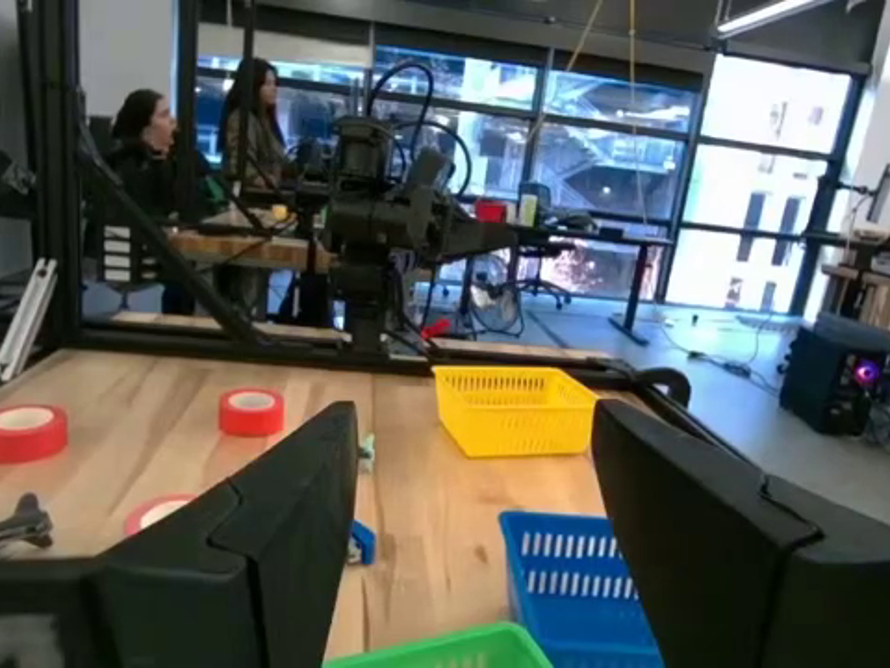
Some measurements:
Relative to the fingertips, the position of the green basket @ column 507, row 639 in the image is lower.
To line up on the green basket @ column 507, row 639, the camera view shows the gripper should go down.
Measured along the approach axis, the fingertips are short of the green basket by 10.9 centimeters.
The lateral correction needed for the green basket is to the right.
